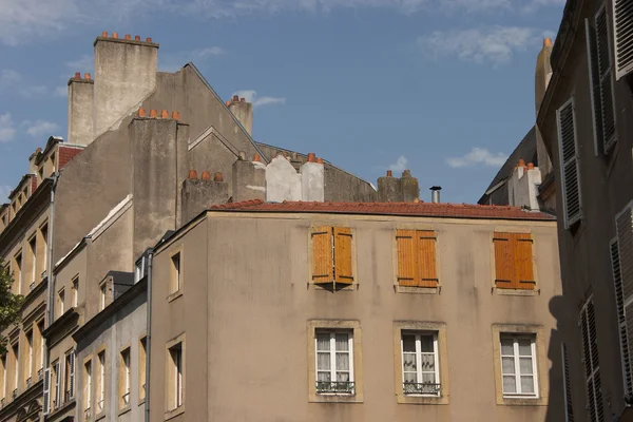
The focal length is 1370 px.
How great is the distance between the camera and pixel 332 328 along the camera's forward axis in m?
30.3

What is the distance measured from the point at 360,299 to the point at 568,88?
1184 centimetres

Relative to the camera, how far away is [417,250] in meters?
31.2

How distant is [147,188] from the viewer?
4169 cm

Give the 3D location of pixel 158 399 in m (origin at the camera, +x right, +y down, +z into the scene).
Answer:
(-3.75, 4.47, 32.44)

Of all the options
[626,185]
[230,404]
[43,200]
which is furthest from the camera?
[43,200]

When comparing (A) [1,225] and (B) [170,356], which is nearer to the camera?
(B) [170,356]

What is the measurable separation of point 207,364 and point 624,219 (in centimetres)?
1548

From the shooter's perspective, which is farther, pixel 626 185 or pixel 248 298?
pixel 248 298

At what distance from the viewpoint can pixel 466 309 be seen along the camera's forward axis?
3092 cm

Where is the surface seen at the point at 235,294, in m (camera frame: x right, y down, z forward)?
(-1.79, 1.87, 30.36)

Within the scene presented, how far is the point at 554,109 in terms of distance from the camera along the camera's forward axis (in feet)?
68.2

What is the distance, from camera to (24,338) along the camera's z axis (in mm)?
48469

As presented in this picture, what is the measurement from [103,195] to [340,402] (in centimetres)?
1660

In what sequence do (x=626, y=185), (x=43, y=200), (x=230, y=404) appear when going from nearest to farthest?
1. (x=626, y=185)
2. (x=230, y=404)
3. (x=43, y=200)

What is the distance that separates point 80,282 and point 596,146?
85.8ft

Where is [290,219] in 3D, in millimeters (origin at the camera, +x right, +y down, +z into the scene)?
(-586, 203, 30953)

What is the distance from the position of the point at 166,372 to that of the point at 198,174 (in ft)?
40.6

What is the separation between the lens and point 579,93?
62.0ft

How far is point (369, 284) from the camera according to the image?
1212 inches

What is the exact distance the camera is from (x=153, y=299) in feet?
109

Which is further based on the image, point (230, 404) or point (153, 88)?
point (153, 88)

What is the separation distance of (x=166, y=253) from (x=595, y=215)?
16.7 m
